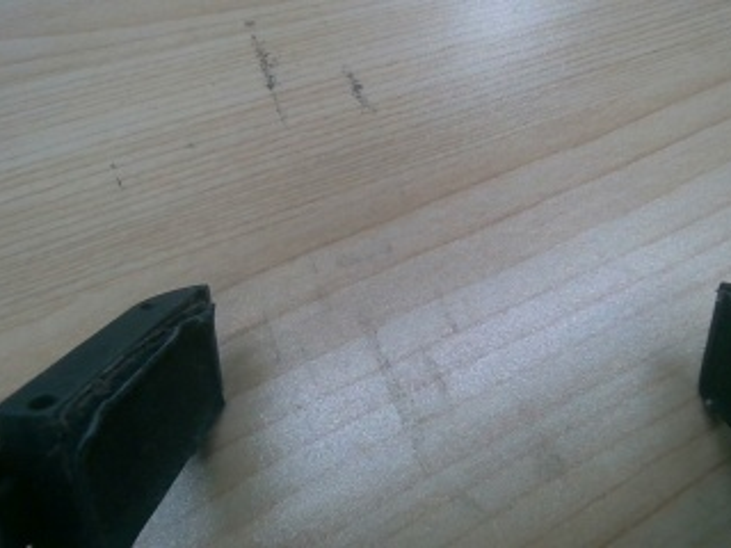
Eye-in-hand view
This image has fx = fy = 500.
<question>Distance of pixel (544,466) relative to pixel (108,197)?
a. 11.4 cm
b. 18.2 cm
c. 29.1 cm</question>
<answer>a.</answer>
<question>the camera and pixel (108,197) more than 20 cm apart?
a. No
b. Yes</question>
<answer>a.</answer>
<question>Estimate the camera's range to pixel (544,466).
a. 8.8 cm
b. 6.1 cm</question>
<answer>a.</answer>
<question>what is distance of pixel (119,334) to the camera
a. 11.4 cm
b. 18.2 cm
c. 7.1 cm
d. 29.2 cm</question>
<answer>c.</answer>
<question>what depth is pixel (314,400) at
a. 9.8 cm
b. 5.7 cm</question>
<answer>a.</answer>
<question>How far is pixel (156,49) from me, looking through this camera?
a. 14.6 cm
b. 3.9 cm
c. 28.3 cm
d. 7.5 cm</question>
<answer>a.</answer>
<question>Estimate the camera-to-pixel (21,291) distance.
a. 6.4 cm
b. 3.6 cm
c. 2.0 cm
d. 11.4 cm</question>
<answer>d.</answer>
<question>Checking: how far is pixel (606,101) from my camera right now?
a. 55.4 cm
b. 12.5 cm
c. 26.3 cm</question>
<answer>b.</answer>
